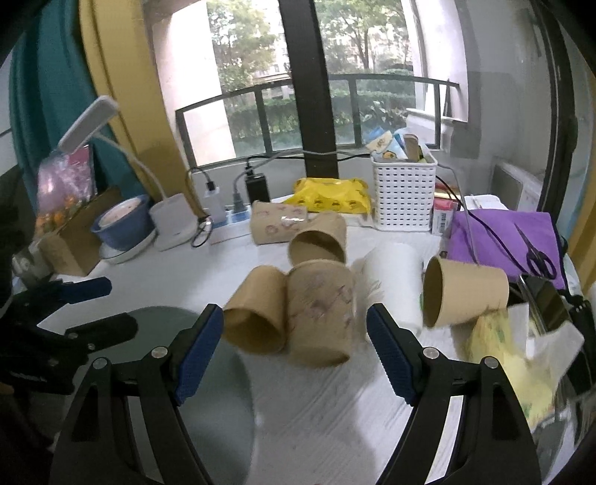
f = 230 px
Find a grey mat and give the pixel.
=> <208, 391>
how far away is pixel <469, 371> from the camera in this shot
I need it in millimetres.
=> 60 millimetres
